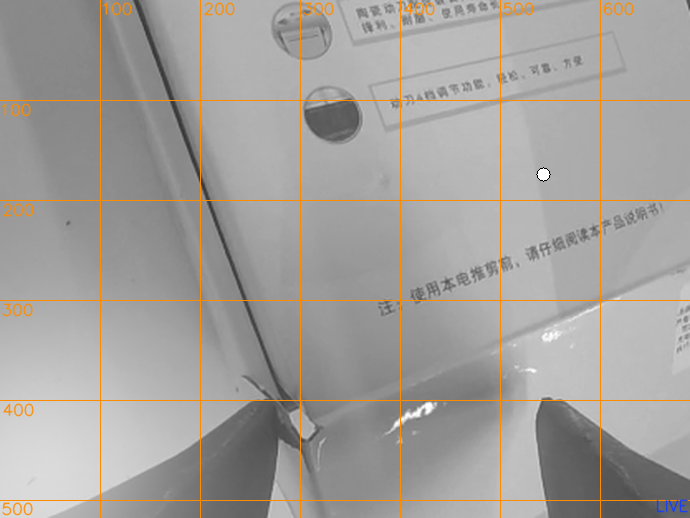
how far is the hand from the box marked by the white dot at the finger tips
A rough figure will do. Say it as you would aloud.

Six centimetres.

